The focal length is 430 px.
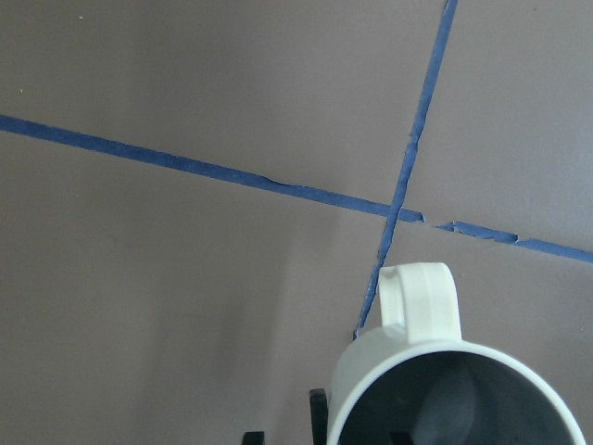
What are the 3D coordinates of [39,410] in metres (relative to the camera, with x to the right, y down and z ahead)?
(-0.196, 0.141, 0.326)

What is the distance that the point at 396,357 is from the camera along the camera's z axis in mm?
170

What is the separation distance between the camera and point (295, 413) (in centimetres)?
37.4

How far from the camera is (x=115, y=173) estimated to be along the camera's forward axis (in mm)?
304

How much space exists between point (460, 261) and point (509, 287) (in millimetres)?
59

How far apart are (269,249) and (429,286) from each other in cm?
17.6

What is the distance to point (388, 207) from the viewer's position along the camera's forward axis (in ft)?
1.159

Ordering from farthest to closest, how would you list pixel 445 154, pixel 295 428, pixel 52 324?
pixel 295 428 → pixel 445 154 → pixel 52 324

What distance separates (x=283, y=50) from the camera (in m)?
0.311

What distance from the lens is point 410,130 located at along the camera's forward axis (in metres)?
0.344

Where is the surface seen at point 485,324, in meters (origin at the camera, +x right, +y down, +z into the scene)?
(0.175, 0.092, 0.398)

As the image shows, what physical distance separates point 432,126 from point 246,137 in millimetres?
150

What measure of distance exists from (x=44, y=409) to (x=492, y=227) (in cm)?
39.3

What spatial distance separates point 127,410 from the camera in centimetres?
34.1

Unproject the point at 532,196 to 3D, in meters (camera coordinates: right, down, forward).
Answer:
(0.208, -0.026, 0.381)

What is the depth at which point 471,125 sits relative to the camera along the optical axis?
35.4 cm

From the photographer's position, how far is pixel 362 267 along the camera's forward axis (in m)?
0.359

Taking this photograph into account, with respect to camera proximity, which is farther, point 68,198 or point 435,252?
point 435,252

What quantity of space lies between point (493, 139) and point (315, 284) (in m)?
0.192

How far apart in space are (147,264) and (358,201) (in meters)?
0.169

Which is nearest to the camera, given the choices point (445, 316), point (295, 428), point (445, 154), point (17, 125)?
point (445, 316)

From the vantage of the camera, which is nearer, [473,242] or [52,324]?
[52,324]
